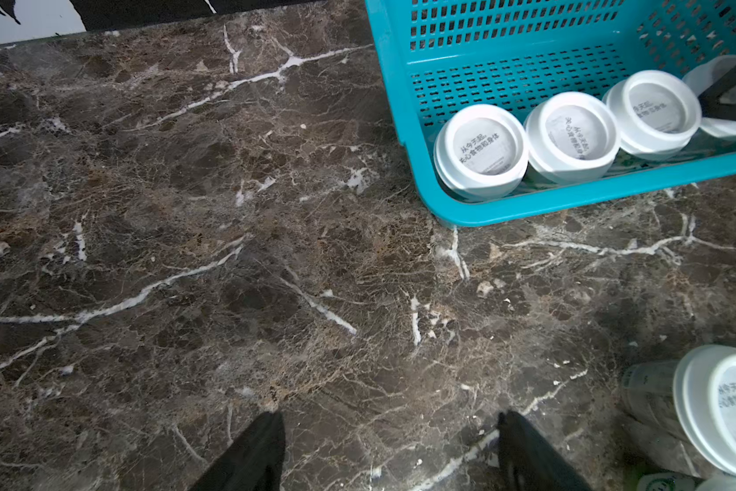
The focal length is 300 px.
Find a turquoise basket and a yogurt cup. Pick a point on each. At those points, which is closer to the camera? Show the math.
Turquoise basket: pixel (505, 53), depth ≈ 34.8 cm
Yogurt cup: pixel (655, 107), depth ≈ 24.7 cm
Compare the depths: 24.7 < 34.8
Closer: yogurt cup
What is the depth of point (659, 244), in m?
0.290
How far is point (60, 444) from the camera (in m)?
0.231
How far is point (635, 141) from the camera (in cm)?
23.4
